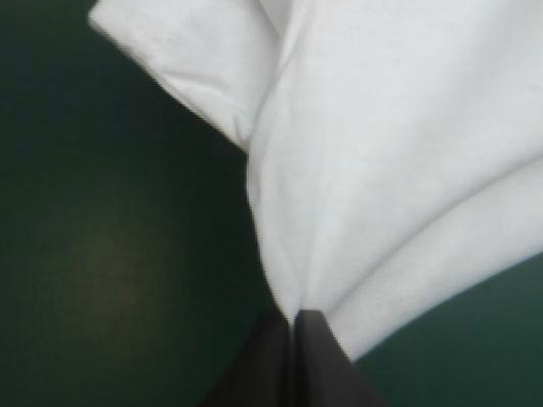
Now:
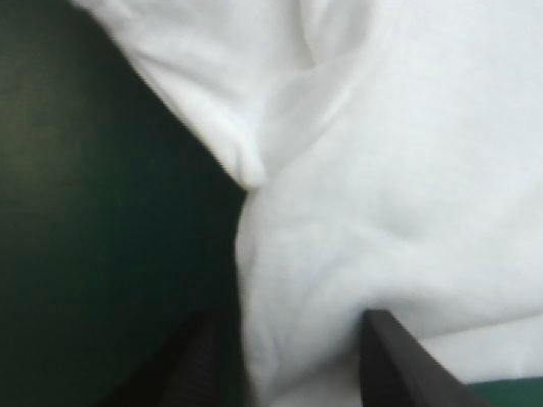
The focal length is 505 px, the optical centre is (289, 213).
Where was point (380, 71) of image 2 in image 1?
out of view
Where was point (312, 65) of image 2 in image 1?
out of view
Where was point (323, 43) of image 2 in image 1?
out of view
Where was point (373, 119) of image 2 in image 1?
out of view
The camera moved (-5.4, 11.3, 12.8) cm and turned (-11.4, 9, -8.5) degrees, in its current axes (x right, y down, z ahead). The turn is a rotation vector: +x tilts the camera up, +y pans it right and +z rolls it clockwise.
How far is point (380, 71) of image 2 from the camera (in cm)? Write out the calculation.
In image 1: out of view, so can't triangulate
Depth by eye ≈ 10.7 cm
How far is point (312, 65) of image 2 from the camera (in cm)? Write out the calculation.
In image 1: out of view, so can't triangulate
Depth by eye ≈ 10.5 cm
